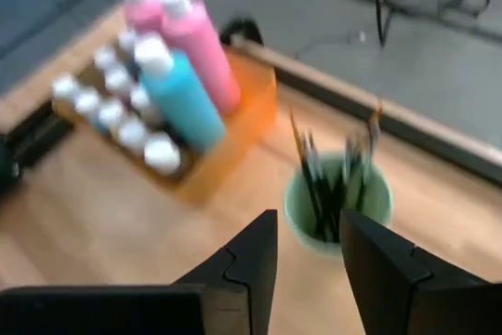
If the camera rolled a full turn around its lens axis, which side of the image would the tall blue bottle at [170, 82] be on, left or right?
Left
Would shoving the tall blue bottle at [170, 82] rightward bring it closer to the middle of the picture?
Yes
